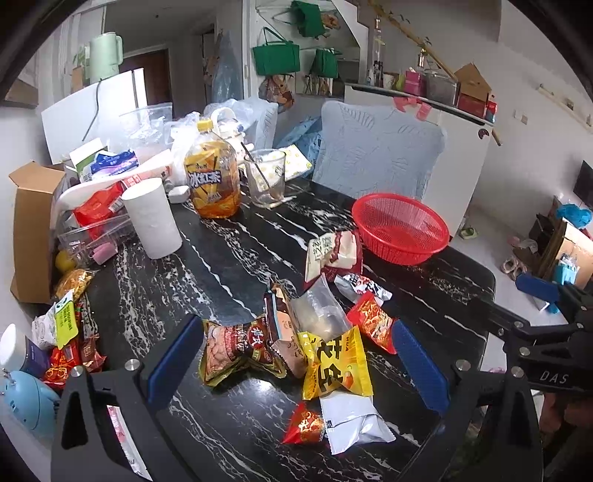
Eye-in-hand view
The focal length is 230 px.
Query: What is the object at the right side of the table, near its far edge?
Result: A red plastic basket
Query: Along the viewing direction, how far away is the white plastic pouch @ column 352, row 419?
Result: ~0.159 meters
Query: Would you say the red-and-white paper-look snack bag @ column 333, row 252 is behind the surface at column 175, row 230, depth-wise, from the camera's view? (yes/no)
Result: No
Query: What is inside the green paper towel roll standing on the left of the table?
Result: The roll is white, not green.
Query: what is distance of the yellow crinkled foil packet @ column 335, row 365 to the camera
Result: ~0.189 meters
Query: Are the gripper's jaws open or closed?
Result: The gripper is open.
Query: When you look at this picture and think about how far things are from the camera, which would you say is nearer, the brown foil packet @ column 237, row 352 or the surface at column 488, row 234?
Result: The brown foil packet @ column 237, row 352
